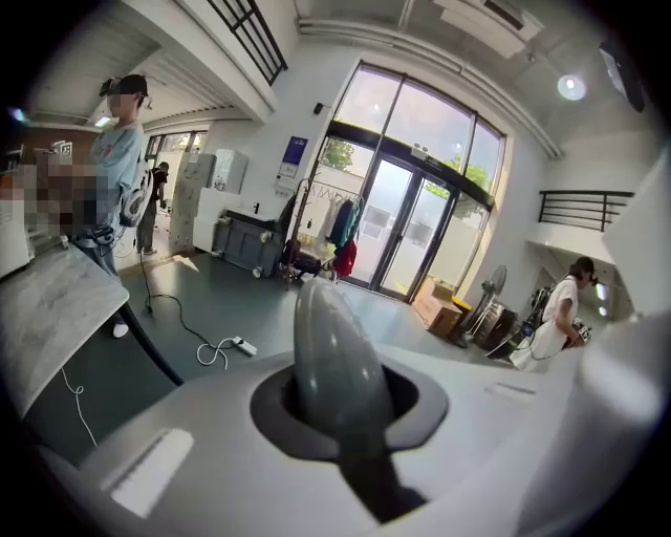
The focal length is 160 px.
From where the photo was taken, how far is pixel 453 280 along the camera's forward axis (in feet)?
9.263

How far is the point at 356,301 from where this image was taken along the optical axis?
7.727 ft

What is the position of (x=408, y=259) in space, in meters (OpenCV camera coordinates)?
(1.267, -0.141, 2.733)

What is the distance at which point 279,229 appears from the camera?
2.114m

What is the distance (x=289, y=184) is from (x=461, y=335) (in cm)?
387.9

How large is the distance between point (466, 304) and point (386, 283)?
5.050 feet

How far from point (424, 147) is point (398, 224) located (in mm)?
1479

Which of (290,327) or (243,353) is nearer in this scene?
(243,353)

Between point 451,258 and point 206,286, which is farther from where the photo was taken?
point 451,258

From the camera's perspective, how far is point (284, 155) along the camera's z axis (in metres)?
2.069

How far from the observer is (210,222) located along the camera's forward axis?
76.19 inches

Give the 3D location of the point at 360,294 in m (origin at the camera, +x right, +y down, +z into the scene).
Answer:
(0.365, 0.456, 2.638)

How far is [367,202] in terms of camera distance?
8.278 feet

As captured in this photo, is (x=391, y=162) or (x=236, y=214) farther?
(x=391, y=162)

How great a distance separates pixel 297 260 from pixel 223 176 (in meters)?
1.754

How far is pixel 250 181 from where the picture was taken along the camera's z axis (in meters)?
2.196

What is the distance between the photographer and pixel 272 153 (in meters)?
2.063

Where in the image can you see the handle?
[333, 366]
